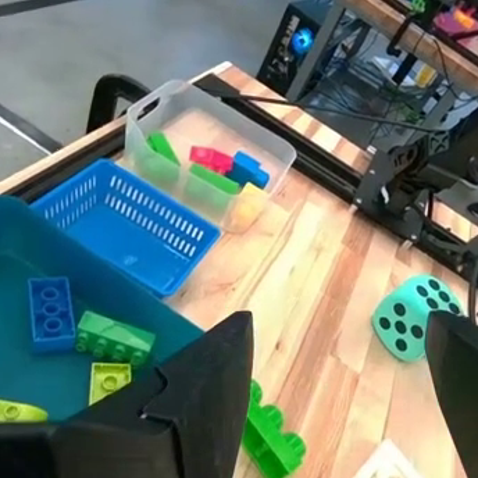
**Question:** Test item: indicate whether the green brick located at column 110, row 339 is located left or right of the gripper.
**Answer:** Left

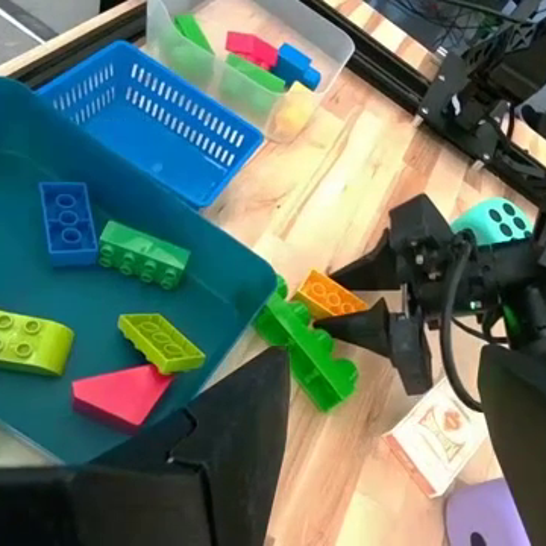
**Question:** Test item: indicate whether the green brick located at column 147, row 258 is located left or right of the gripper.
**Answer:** Left

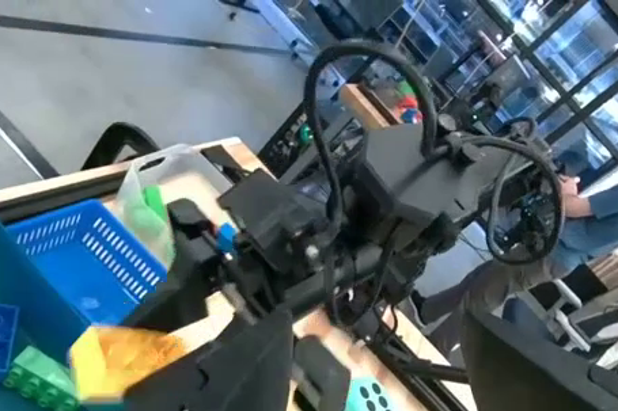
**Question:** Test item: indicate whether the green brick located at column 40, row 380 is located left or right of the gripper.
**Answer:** Left

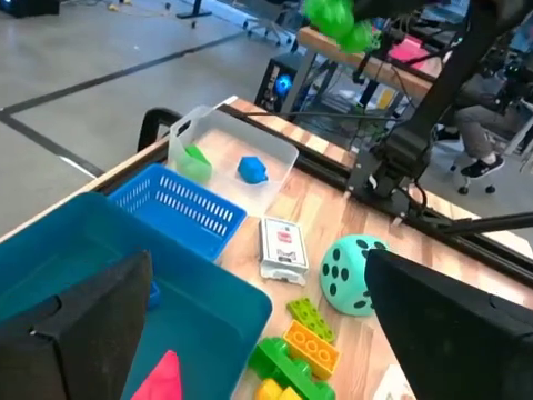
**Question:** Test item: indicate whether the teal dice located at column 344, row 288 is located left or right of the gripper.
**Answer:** Right

